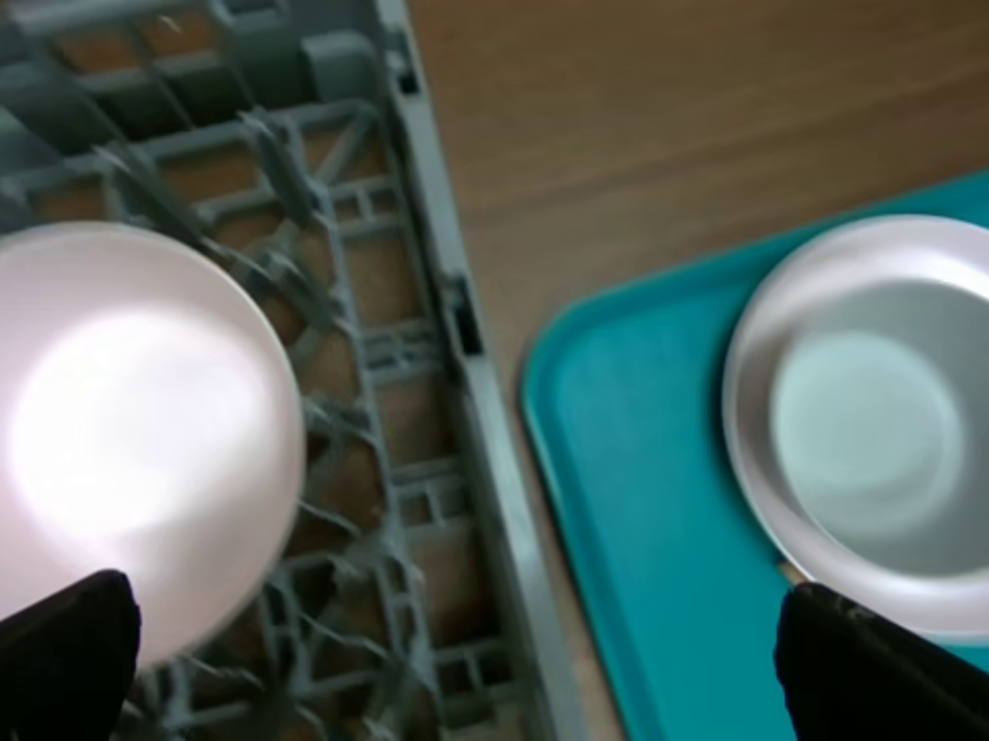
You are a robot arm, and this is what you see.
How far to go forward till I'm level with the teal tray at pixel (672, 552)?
Roughly 0.166 m ahead of the tips.
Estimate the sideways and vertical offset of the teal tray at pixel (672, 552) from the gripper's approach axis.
Shift 0.096 m to the right and 0.134 m down.
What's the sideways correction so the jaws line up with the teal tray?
For the teal tray: 0.096 m to the right.
